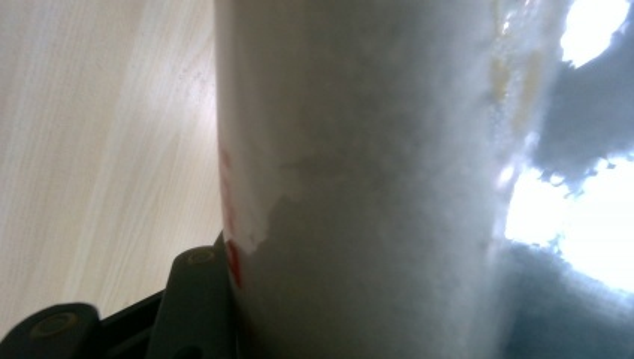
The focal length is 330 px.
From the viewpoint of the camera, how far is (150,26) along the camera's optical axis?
0.652ft

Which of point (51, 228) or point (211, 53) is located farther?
point (211, 53)

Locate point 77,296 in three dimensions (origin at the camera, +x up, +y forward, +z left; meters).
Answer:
(-0.077, 0.211, 0.157)

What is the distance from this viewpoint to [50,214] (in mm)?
175

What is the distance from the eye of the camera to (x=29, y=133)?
0.153 metres

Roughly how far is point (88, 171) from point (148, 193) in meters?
0.059

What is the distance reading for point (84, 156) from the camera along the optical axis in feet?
0.602

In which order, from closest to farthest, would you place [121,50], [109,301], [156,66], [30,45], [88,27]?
[30,45] → [88,27] → [121,50] → [156,66] → [109,301]

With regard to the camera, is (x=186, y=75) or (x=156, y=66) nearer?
(x=156, y=66)

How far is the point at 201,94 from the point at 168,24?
0.065m

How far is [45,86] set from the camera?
15.3 centimetres

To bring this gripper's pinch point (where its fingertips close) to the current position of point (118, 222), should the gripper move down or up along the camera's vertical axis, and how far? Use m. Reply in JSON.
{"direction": "down", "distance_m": 0.023}

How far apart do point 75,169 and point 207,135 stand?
4.96 inches

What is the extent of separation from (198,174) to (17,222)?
0.152m

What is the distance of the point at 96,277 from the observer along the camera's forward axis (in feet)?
0.729

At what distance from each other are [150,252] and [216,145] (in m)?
0.113

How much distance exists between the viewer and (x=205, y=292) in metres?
0.064

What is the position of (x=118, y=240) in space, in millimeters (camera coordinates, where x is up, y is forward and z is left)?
(-43, 231, 141)

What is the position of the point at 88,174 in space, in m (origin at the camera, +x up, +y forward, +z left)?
(0.003, 0.190, 0.134)

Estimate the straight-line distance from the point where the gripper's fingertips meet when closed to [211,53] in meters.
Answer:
0.210

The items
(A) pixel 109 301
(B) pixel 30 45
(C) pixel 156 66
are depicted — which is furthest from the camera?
(A) pixel 109 301

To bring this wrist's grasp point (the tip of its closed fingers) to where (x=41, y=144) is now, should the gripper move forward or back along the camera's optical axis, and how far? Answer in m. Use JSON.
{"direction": "forward", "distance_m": 0.047}

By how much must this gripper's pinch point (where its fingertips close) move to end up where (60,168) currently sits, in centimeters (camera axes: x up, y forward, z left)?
(1.3, 6.0, 14.6)

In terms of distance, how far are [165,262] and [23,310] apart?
0.121 meters

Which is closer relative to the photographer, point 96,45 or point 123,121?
point 96,45

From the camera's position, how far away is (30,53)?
14.4 centimetres

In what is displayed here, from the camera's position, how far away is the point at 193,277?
0.225 feet
